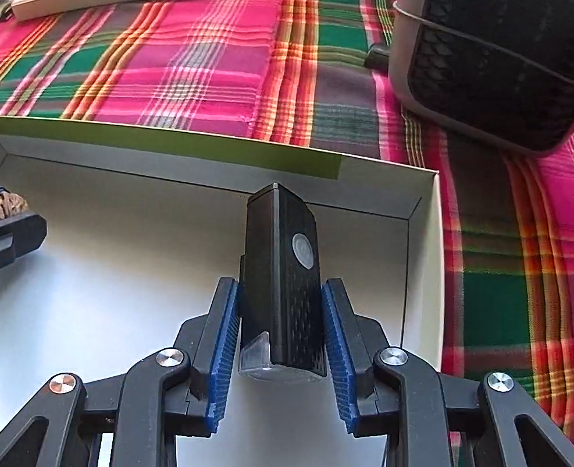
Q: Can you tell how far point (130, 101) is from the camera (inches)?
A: Roughly 7.5 in from the viewpoint.
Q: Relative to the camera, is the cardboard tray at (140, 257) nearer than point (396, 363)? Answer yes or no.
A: no
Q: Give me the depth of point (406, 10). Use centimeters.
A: The camera is 13.6 cm from point (406, 10).
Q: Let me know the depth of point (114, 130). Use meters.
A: It's 0.138 m away.
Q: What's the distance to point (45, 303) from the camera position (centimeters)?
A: Roughly 13.1 cm from the viewpoint.
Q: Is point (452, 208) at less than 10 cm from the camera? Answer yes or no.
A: no
